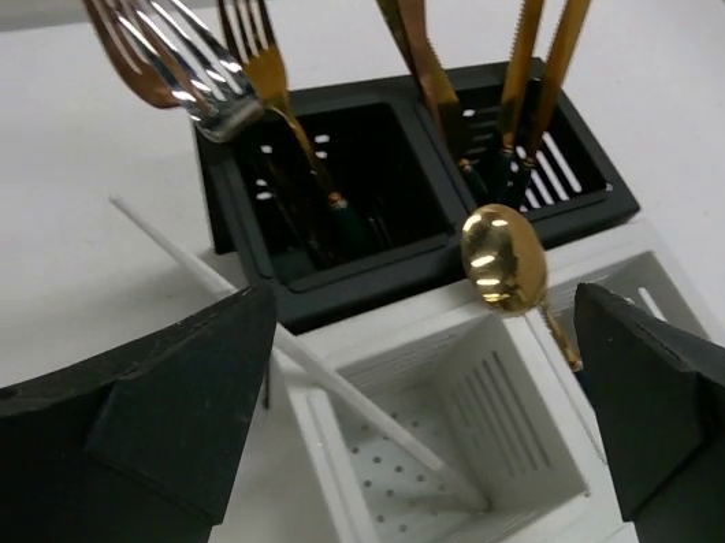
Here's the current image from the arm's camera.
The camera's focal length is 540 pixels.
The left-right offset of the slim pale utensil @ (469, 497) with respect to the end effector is 2.0 centimetres right.
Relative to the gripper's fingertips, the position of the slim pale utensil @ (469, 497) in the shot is lower.
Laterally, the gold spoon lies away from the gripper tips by 3.0 centimetres right.
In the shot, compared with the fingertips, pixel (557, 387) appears lower.
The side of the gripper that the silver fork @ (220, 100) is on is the left.
